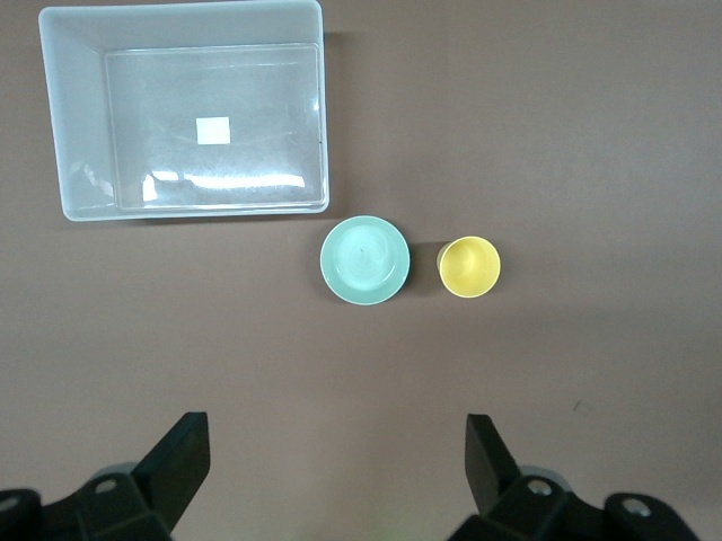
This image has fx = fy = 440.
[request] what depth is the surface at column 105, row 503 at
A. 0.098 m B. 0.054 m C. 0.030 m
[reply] A
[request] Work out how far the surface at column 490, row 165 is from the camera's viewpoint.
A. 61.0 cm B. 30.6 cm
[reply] A
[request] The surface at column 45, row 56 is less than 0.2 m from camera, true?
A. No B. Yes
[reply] A
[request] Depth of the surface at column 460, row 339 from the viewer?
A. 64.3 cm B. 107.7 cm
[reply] A
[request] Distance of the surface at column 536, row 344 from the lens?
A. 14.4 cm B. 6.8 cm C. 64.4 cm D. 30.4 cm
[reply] C
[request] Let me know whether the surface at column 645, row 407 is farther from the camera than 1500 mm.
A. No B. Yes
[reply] A
